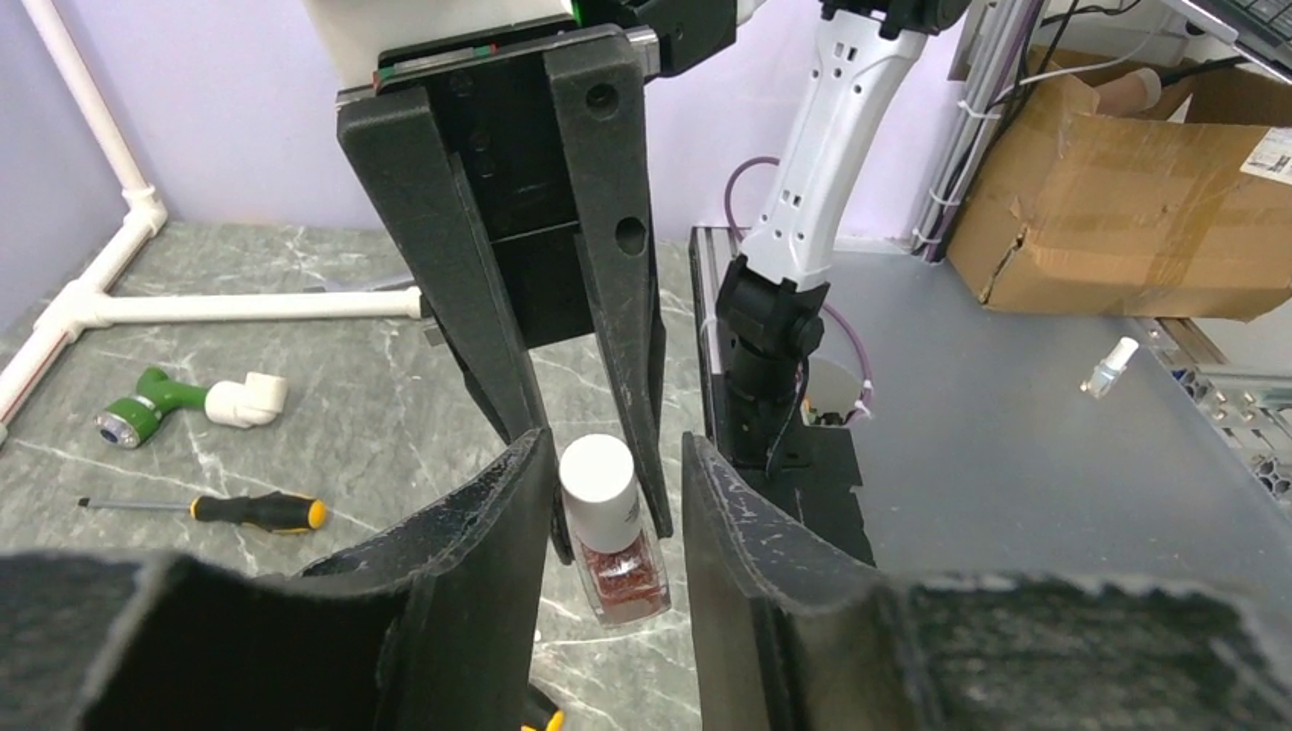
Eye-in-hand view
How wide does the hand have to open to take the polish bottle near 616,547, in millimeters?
Roughly 17 millimeters
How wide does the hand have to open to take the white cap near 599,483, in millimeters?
Roughly 15 millimeters
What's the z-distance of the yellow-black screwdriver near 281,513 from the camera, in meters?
Roughly 0.495 meters
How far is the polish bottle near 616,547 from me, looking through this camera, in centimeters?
Roughly 15.3 centimeters
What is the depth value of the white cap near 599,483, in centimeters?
Roughly 13.4 centimeters
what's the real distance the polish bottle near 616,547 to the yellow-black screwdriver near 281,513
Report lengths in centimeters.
Roughly 43.9 centimeters
